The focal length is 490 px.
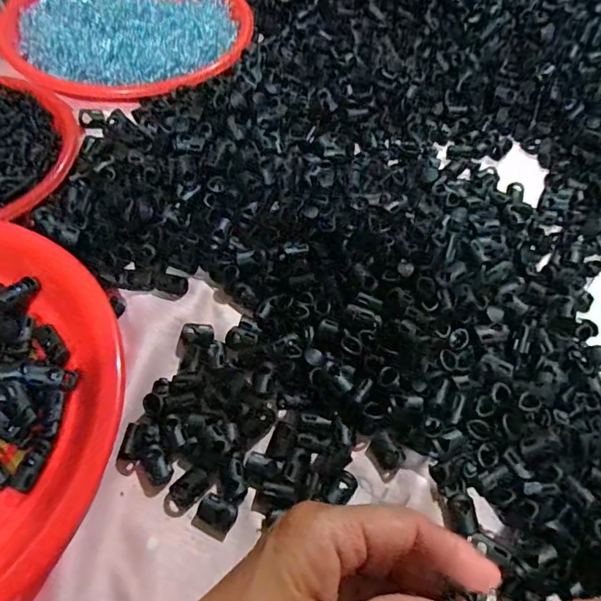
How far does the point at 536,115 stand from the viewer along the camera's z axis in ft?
1.418

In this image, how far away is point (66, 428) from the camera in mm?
271

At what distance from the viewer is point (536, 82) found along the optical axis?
436 millimetres

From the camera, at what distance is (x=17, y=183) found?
0.347 m

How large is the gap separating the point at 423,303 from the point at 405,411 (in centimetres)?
6.8

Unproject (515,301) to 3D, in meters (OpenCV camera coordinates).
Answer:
(0.132, 0.001, 0.310)

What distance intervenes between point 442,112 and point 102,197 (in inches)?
11.26

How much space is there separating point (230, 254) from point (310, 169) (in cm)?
9.0

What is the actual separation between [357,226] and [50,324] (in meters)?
0.209

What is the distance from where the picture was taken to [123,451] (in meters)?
0.267

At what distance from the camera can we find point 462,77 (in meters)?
0.432

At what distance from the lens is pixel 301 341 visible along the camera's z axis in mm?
305

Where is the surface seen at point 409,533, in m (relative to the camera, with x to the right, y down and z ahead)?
(0.046, 0.099, 0.211)

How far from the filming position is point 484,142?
0.426 metres

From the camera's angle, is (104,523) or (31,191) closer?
(104,523)

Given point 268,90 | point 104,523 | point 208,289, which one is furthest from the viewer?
point 268,90

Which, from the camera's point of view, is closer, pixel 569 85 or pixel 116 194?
pixel 116 194

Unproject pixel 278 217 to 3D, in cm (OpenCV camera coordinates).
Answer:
(-1.5, -5.7, 33.8)

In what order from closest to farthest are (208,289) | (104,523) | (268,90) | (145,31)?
(104,523), (208,289), (268,90), (145,31)

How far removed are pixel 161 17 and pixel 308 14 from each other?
13.5 cm

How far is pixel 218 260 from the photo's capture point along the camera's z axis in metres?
0.331

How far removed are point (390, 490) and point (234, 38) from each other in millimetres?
408

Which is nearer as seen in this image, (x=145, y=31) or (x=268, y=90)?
(x=268, y=90)
